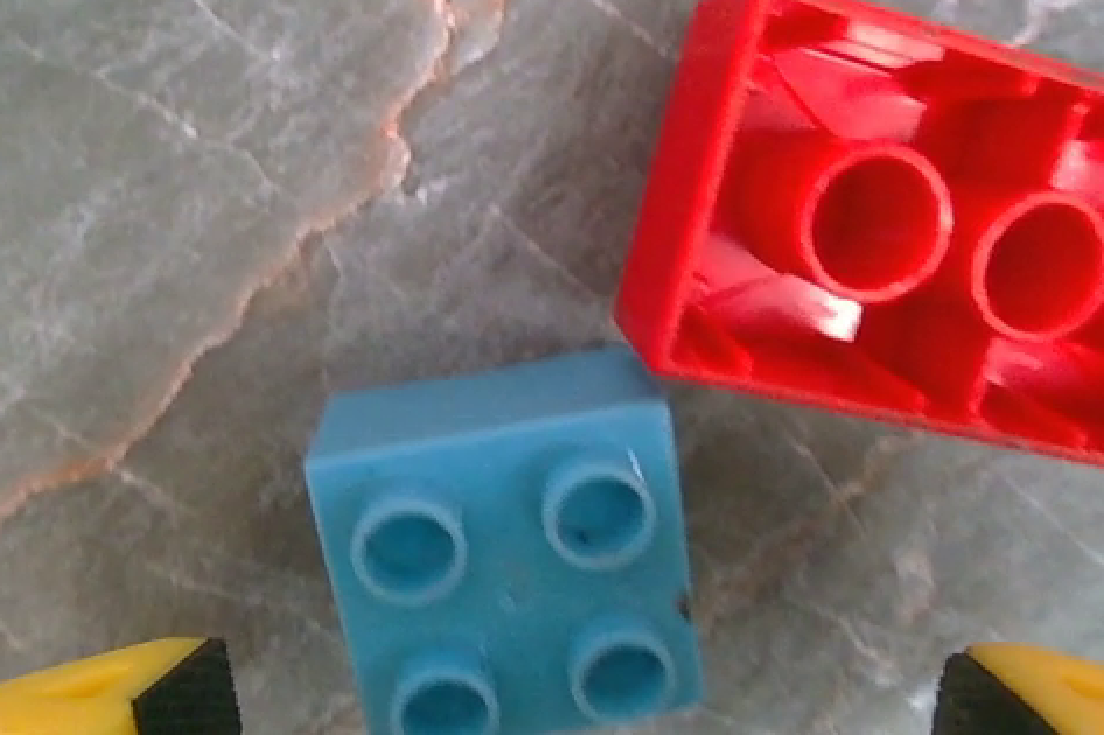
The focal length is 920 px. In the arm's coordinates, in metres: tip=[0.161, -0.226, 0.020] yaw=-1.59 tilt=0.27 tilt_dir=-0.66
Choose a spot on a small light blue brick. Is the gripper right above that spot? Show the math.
Small light blue brick: pixel (500, 516)
Going straight down, the gripper lands at: (586, 684)
Error right in the picture ~ -0.008 m
Error up in the picture ~ 0.023 m
Picture right, in the arm's axes = (cos(yaw), sin(yaw)) = (cos(-1.59), sin(-1.59)) = (-0.019, -1.000)
Picture up, in the arm's axes = (-sin(yaw), cos(yaw)) = (1.000, -0.019)
Move = error right * picture right + error up * picture up = -0.008 * (-0.019, -1.000) + 0.023 * (1.000, -0.019) = (0.023, 0.008) m
Target = tip + move = (0.161, -0.226) + (0.023, 0.008) = (0.184, -0.218) m
Distance to move = sqrt(0.023**2 + 0.008**2) = 0.024 m
Lined up (within 0.02 m)? 0.024 >= 0.02, so no
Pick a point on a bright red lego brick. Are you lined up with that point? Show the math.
Bright red lego brick: pixel (909, 220)
Going straight down, the gripper lands at: (586, 684)
Error right in the picture ~ 0.027 m
Error up in the picture ~ 0.048 m
Picture right, in the arm's axes = (cos(yaw), sin(yaw)) = (cos(-1.59), sin(-1.59)) = (-0.019, -1.000)
Picture up, in the arm's axes = (-sin(yaw), cos(yaw)) = (1.000, -0.019)
Move = error right * picture right + error up * picture up = 0.027 * (-0.019, -1.000) + 0.048 * (1.000, -0.019) = (0.047, -0.028) m
Target = tip + move = (0.161, -0.226) + (0.047, -0.028) = (0.208, -0.254) m
Distance to move = sqrt(0.047**2 + (-0.028)**2) = 0.055 m
Lined up (within 0.02 m)? 0.055 >= 0.02, so no
